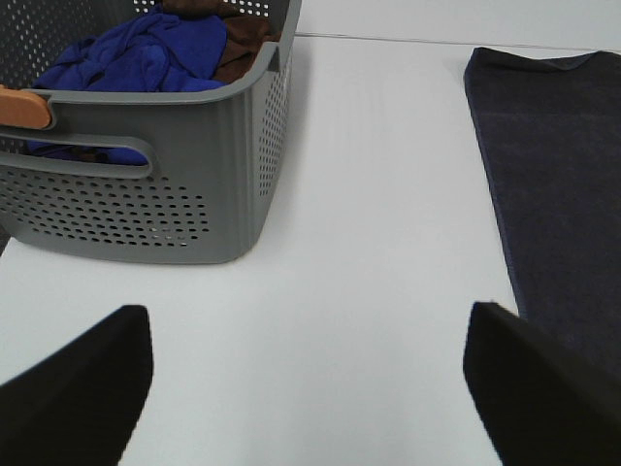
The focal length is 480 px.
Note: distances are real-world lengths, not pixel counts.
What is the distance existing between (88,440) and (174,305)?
0.325 metres

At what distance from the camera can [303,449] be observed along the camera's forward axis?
1.099 feet

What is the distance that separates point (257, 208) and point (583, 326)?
0.955 ft

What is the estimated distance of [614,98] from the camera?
0.630 m

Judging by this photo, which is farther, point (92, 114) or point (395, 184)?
point (395, 184)

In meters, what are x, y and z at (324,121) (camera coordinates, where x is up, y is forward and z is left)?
(0.108, 0.574, -0.019)

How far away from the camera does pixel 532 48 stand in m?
0.712

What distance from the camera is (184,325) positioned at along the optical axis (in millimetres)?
392

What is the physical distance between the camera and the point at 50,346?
1.232 feet

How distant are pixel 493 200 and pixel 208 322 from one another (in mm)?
312

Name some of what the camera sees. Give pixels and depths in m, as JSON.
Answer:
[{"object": "basket", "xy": [195, 185], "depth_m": 0.342}]

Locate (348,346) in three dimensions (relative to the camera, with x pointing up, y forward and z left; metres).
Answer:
(-0.108, 0.386, -0.032)

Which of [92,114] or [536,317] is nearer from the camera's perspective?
[92,114]

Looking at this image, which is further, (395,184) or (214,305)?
(395,184)

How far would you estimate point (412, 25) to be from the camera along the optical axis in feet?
2.416

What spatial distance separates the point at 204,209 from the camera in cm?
36.4

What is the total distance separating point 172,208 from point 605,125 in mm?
530

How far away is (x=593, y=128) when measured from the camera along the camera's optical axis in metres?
0.586
